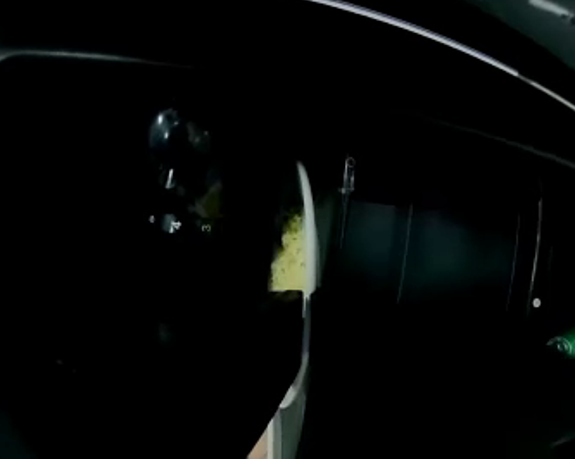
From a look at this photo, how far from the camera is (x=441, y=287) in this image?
41.3cm

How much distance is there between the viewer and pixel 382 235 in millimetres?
388

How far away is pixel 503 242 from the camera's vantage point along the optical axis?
406 millimetres

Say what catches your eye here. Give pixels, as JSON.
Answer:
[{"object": "plate", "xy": [289, 435]}]

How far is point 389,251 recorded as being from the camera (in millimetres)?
393

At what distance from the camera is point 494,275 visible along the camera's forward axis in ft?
1.361

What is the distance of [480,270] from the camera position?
41.4 cm

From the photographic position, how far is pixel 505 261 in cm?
41.0

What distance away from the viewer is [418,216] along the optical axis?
389mm
